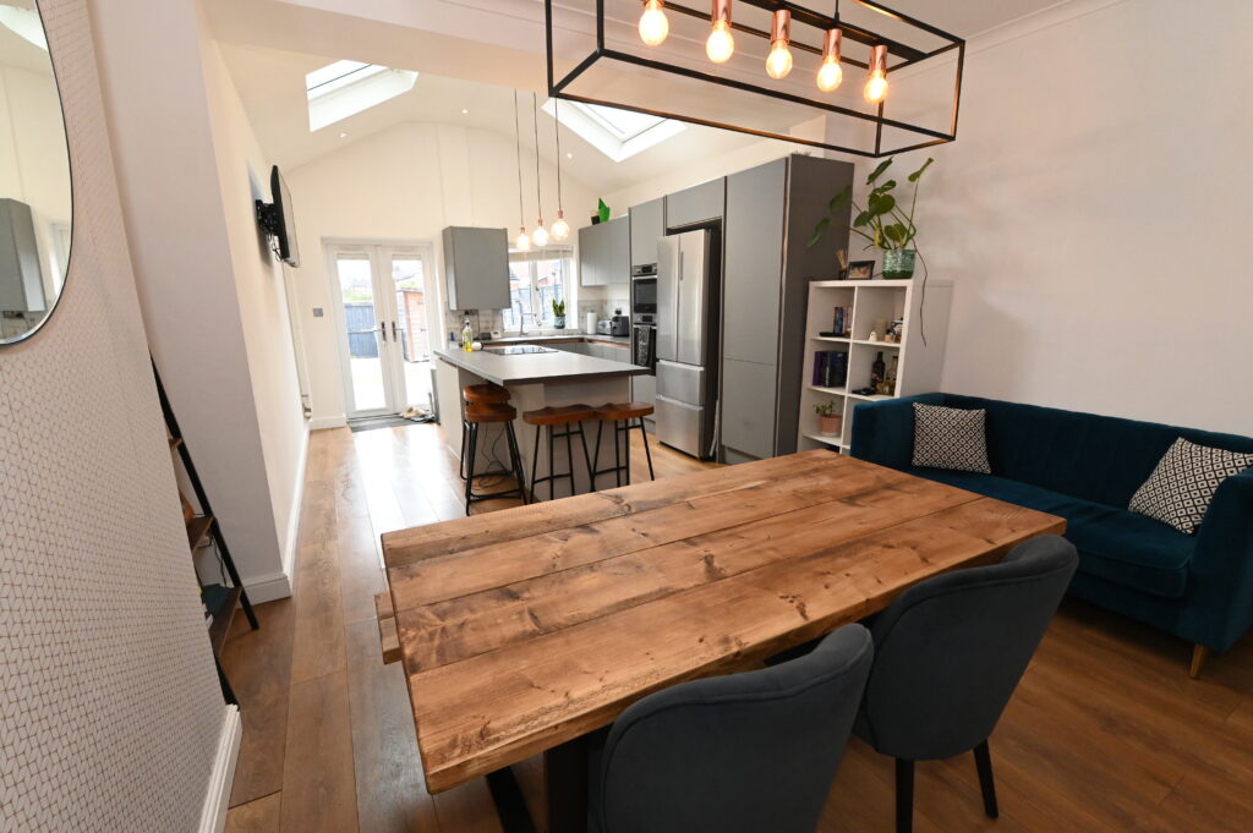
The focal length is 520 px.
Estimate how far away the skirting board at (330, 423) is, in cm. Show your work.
Endpoints: (308, 424), (347, 422)
Real size ≈ 42.9 cm
Size in pixels = √((347 - 308)² + (424 - 422)²) = 39 px
Distance from the camera = focal length · real size / size in pixels = 520 · 42.9 / 39 = 572.0 cm
